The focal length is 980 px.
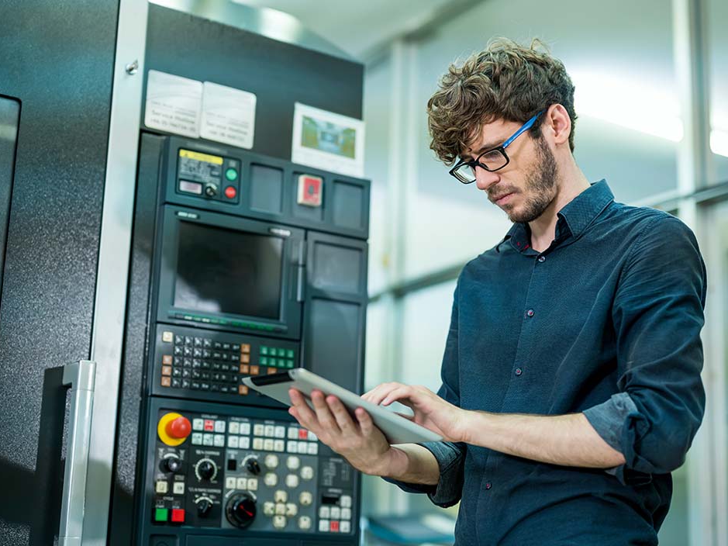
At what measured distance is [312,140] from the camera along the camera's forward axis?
238 centimetres

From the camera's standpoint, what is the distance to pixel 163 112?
85.3 inches

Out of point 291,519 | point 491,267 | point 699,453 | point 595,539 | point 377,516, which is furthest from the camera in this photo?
point 377,516

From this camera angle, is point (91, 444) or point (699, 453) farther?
point (699, 453)

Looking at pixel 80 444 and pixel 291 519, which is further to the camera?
pixel 291 519

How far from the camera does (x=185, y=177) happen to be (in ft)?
6.92

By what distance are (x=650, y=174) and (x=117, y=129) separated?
2602mm

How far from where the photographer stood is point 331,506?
2.18 m

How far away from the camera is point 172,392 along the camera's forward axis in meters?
2.01

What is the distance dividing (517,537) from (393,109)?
4642 mm

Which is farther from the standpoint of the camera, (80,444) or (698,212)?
(698,212)

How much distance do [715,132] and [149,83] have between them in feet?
8.09

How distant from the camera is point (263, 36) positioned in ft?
7.86

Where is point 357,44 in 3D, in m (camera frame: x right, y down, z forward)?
(-0.04, -1.39, 5.98)

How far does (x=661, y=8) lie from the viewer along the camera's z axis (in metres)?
4.05

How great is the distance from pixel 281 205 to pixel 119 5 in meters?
0.55

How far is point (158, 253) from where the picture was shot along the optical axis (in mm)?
2051

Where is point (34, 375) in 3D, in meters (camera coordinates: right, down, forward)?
(-0.63, 0.20, 1.88)

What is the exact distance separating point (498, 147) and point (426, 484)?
574 mm

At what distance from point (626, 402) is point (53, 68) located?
135 centimetres

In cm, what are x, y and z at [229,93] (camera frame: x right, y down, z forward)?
(-31, -42, 229)

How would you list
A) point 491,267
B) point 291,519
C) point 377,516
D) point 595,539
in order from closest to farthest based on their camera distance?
point 595,539 < point 491,267 < point 291,519 < point 377,516

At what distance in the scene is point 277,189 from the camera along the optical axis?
88.3 inches
